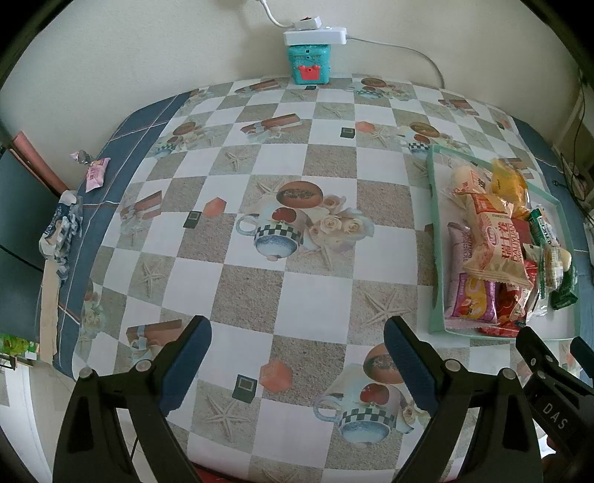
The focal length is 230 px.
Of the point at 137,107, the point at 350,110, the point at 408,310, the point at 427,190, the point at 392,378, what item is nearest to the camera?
the point at 392,378

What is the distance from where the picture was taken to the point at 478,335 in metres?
0.165

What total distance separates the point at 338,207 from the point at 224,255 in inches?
5.29

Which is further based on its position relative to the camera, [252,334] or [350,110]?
[350,110]

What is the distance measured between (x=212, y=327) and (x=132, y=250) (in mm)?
171

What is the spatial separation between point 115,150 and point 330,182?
0.543 metres

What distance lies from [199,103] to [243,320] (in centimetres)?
47.0

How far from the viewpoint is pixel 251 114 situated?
339 mm

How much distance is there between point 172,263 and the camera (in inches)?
9.50

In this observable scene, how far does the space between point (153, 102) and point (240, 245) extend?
61.8 centimetres

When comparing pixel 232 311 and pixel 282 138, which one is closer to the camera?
pixel 232 311

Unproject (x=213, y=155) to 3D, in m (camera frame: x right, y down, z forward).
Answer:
(-0.125, -0.152, 0.306)

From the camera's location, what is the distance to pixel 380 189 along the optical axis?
0.247m

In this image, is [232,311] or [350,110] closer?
[232,311]

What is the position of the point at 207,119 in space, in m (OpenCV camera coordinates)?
(-0.169, -0.257, 0.355)

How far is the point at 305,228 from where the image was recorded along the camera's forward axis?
0.237 m

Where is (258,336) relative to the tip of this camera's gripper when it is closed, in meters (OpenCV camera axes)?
(-0.034, 0.040, 0.069)

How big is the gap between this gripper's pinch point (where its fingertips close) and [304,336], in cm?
7.6

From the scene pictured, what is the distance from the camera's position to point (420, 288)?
0.199m

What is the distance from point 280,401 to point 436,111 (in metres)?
0.505

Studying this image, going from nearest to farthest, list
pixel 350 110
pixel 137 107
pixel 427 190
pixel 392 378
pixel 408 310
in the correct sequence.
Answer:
pixel 392 378
pixel 408 310
pixel 427 190
pixel 350 110
pixel 137 107

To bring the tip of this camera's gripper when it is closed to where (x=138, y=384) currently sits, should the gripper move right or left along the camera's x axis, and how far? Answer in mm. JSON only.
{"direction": "left", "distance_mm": 54}

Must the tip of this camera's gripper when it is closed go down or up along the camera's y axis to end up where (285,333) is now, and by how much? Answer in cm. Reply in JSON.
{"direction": "down", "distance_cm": 3.6}

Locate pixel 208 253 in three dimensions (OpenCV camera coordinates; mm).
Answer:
(-98, -1, 240)

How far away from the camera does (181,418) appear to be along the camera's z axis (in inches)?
6.57

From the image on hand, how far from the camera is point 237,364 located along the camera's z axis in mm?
190

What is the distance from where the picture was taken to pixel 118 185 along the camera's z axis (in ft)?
1.062
